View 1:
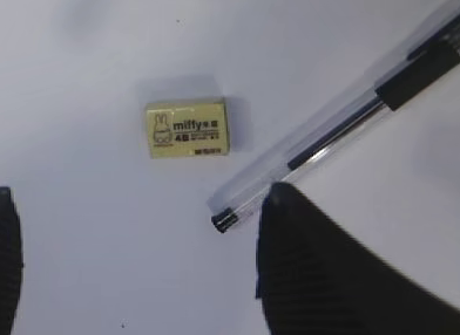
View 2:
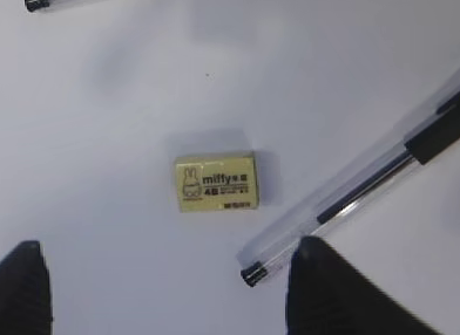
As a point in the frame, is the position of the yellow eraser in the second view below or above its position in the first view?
Below
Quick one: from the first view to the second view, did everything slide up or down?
Down
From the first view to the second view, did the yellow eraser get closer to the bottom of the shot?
Yes
